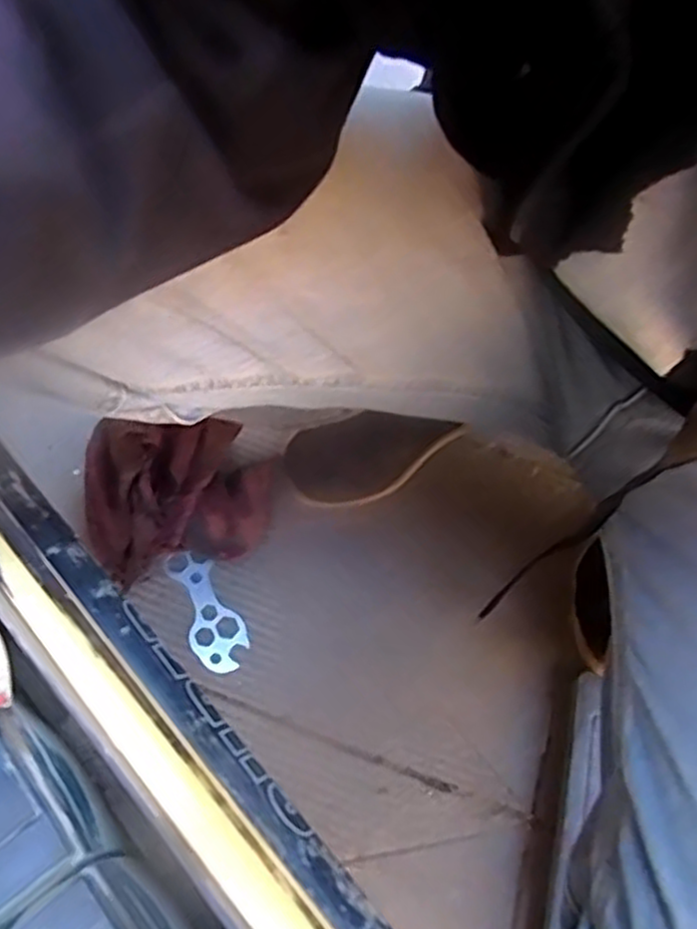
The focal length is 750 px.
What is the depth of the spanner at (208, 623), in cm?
60.8
